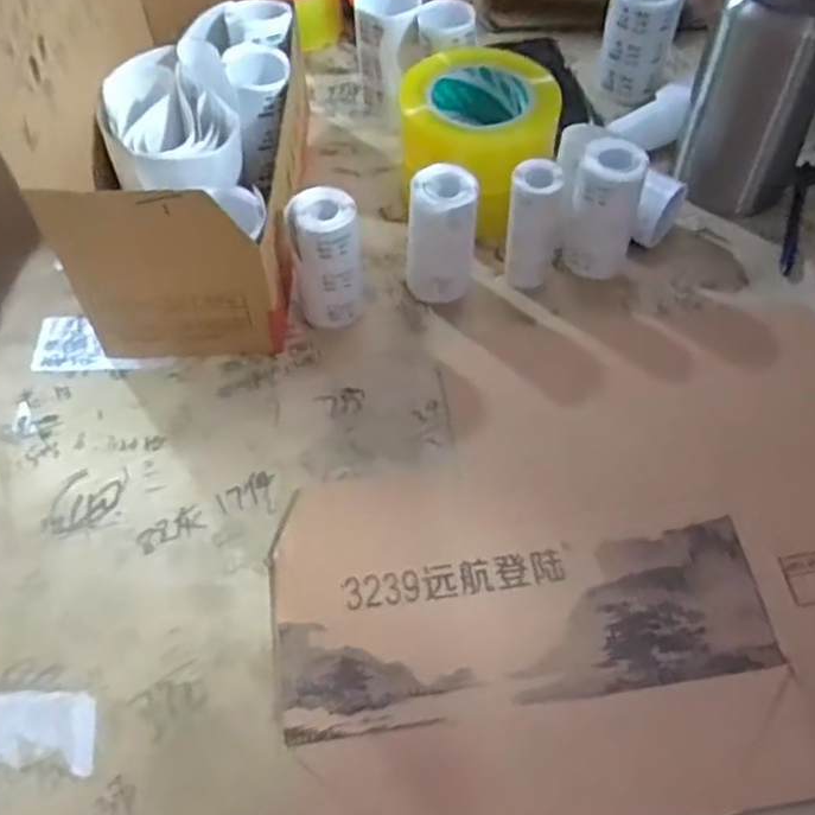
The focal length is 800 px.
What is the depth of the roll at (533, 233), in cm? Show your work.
Endpoints: (541, 158), (528, 292)
True size ≈ 9.9 cm
Size in pixels = √((541 − 528)² + (292 − 158)²) = 135 px
Distance = focal length × true size / size in pixels = 800 × 9.9 / 135 = 58.7 cm
